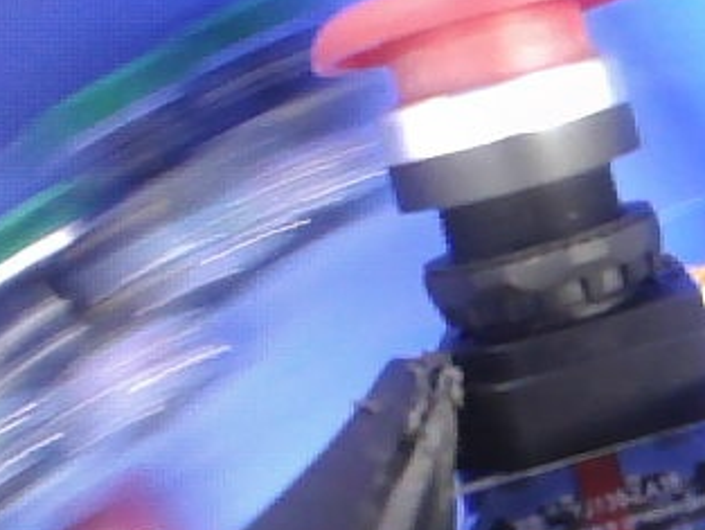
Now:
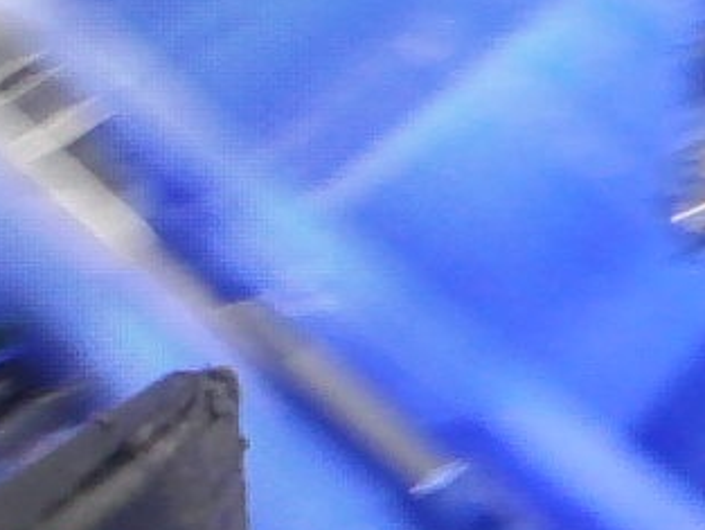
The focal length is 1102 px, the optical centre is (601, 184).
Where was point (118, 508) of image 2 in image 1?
on the gripper
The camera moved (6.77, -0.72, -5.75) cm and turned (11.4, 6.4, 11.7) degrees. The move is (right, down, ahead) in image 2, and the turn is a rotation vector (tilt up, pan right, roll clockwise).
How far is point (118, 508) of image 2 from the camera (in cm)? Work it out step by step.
Same point in image 1: it moves with the camera, so can't triangulate
Depth: about 7.9 cm
